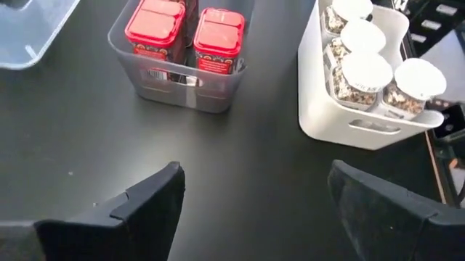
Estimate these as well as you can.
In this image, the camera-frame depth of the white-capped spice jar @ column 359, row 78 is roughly 0.221 m.
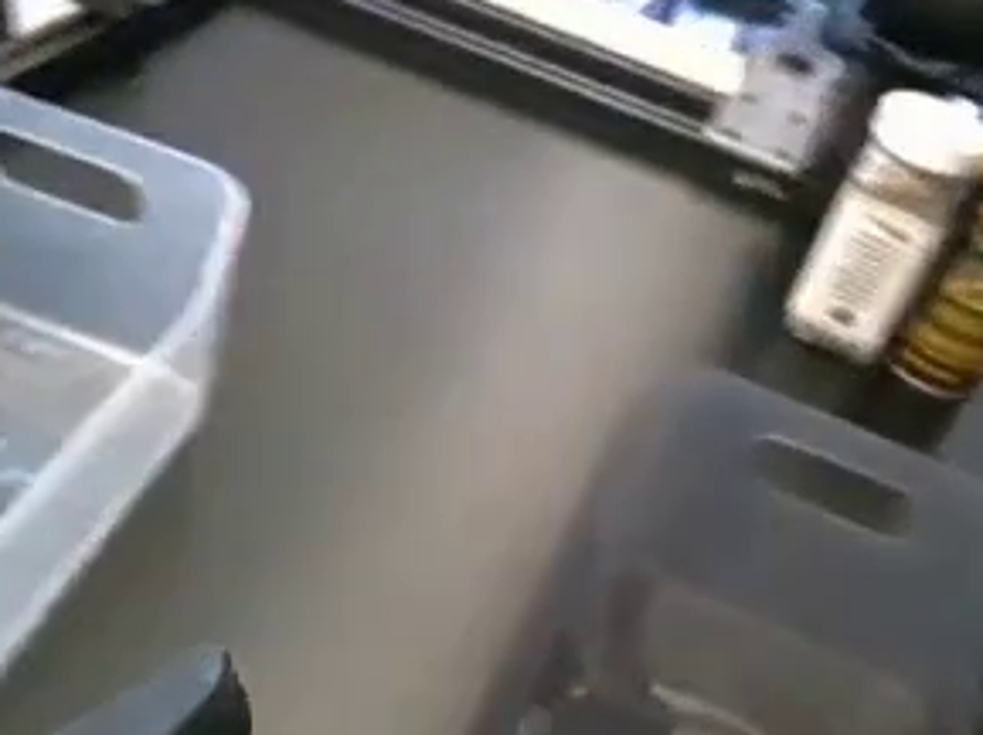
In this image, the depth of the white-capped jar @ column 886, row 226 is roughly 0.456 m.
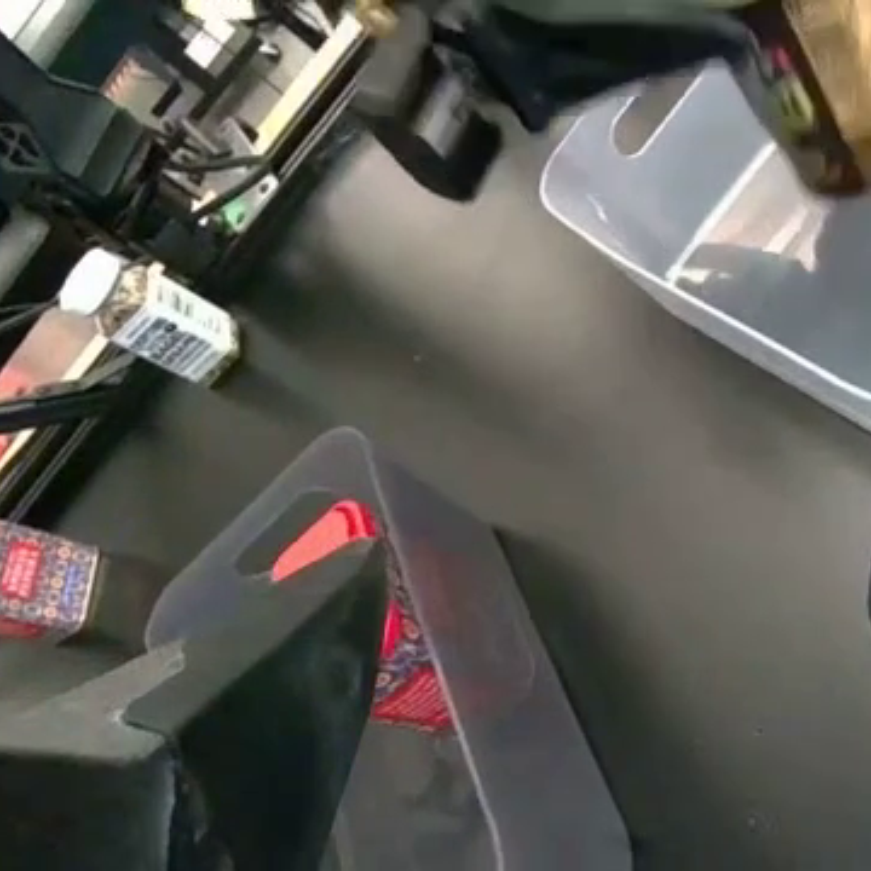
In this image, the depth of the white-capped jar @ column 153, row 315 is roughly 0.523 m.
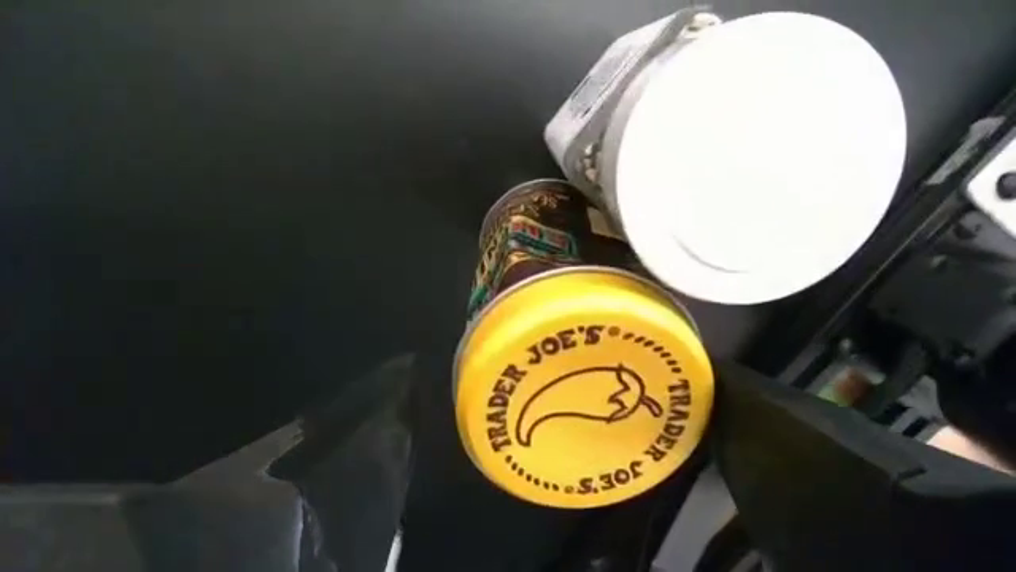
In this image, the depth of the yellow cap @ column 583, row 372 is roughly 0.090 m.
